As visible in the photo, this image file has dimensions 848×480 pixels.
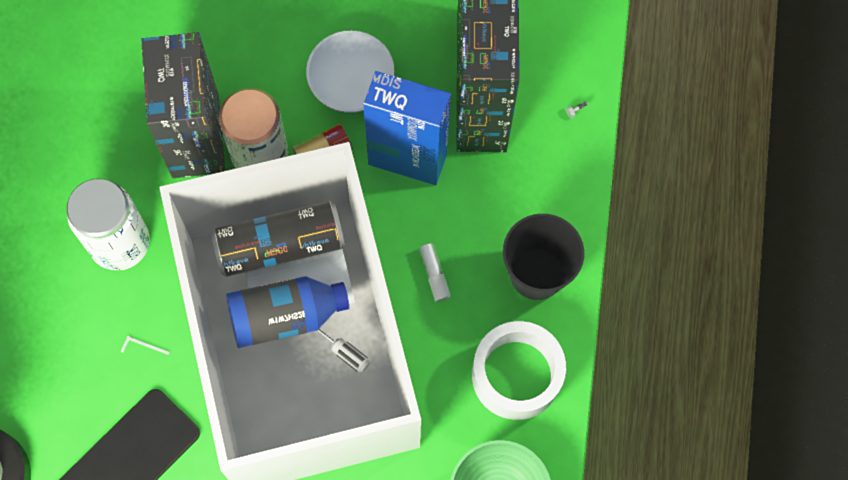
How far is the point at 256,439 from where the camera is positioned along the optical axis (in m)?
1.608

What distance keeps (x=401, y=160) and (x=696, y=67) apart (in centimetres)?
96.5

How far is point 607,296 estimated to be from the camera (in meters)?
2.350

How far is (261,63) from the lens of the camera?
5.716 feet

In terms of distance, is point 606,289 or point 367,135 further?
point 606,289

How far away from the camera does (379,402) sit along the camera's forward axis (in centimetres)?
162.1

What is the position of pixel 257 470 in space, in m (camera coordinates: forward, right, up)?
(1.483, -0.167, -0.231)

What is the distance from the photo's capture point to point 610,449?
227.8 centimetres

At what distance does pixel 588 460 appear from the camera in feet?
7.456

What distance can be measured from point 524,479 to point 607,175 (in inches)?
14.41

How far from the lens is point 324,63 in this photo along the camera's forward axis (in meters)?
1.734

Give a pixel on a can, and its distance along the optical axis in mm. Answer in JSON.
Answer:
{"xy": [252, 127], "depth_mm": 1588}

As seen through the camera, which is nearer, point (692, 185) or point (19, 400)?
point (19, 400)

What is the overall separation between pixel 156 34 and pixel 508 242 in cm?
50.1

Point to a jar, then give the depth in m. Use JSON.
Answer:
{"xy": [107, 224], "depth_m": 1.547}

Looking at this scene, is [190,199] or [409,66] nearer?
[190,199]

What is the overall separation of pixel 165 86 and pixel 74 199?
0.503ft

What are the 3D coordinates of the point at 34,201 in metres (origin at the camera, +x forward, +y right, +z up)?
(1.689, -0.445, 0.044)

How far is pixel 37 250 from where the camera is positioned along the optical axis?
1672 mm
